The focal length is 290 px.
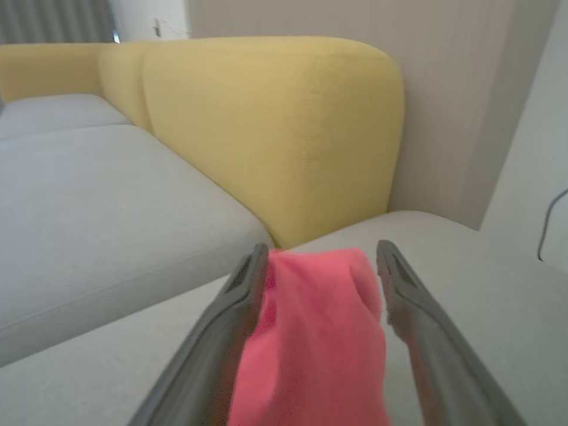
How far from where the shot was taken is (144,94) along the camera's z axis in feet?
4.516

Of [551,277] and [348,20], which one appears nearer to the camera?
[551,277]

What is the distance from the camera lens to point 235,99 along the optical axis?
66.8 centimetres

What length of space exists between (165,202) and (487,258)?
63.1 centimetres

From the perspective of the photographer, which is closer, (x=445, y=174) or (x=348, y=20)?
(x=445, y=174)

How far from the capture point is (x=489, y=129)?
1.825ft

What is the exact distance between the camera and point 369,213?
2.262 feet

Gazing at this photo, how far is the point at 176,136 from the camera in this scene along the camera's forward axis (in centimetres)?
110.6

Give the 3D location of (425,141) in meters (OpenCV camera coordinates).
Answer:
(0.329, -0.168, 0.645)

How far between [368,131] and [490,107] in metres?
0.244

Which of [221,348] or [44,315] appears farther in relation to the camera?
[44,315]

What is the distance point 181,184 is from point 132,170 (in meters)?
0.160

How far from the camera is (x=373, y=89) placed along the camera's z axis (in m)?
0.544

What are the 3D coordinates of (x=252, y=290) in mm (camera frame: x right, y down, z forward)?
(-9, 23, 86)

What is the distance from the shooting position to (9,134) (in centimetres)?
120.9

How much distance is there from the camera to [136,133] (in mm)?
1222

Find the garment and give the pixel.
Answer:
(314,331)

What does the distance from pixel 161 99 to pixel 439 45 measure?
967 millimetres

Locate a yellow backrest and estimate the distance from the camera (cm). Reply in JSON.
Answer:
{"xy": [272, 130], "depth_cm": 57.5}
